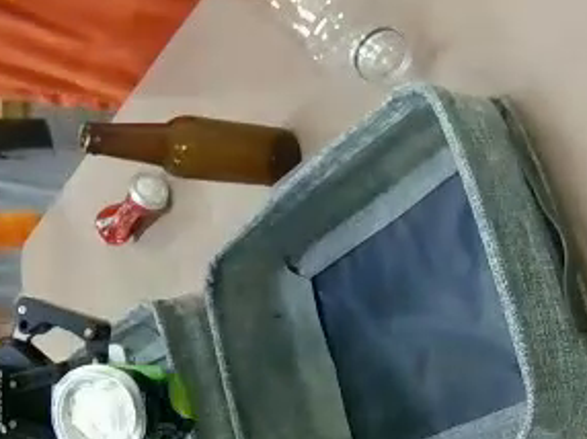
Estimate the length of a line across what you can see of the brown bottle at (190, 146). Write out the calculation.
Real size ≈ 4.9 cm
Opposite edges: (187, 178), (193, 118)
Apparent size = √((193 - 187)² + (178 - 118)²) = 60 px
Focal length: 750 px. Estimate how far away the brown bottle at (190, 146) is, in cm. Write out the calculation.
Distance from the camera = focal length · real size / apparent size = 750 · 4.9 / 60 = 61.3 cm
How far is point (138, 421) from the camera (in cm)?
39.7
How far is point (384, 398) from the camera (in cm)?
55.7
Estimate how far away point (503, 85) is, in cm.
46.2
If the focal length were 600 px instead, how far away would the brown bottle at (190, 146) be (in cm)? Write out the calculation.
Distance from the camera = focal length · real size / apparent size = 600 · 4.9 / 60 = 49.0 cm
